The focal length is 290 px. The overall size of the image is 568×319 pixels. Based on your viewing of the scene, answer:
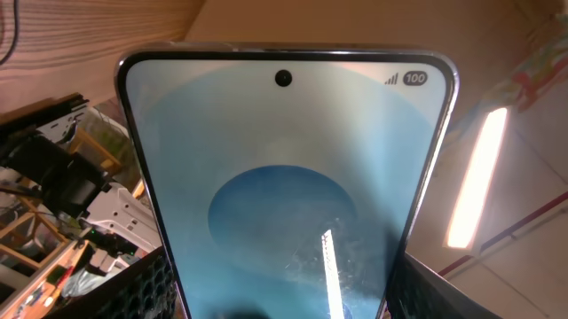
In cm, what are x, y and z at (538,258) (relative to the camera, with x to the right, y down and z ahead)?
(168.2, 64.8, 188.6)

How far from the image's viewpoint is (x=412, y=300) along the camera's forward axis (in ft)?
0.250

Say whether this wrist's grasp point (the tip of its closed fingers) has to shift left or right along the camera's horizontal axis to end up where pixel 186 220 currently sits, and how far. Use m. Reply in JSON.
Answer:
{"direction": "left", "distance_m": 0.027}

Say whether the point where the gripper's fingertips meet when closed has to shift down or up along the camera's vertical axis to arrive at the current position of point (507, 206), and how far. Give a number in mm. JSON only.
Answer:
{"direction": "down", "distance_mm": 271}

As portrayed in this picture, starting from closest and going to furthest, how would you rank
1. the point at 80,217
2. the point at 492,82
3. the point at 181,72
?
the point at 181,72, the point at 80,217, the point at 492,82

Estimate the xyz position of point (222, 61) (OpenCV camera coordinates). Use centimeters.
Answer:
(-1.3, -2.1, 6.1)

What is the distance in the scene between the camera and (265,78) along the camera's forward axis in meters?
0.062

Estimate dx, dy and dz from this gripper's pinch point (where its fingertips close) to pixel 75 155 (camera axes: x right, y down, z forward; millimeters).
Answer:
(-333, -42, 361)

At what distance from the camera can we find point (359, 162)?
0.232 feet

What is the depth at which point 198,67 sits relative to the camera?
62 mm

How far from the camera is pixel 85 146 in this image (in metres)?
1.684

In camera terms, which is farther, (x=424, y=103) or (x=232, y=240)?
(x=232, y=240)

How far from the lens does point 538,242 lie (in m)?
1.845

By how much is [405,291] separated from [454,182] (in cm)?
211.2

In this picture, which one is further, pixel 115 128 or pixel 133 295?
pixel 115 128

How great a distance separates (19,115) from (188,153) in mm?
517

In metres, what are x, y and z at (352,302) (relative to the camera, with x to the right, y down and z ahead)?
(0.023, 0.049, 0.098)

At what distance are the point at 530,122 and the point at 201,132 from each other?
224.7 cm

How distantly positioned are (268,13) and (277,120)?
2.674ft

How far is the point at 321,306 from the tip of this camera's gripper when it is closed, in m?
0.022

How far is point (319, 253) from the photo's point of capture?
0.288 ft

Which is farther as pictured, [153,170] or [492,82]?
[492,82]

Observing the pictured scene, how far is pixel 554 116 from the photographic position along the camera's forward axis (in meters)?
1.690

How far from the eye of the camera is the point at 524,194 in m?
1.865

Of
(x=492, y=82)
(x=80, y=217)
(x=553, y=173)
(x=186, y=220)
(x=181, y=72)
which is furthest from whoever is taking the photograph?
(x=553, y=173)

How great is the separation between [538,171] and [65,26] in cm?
239.1
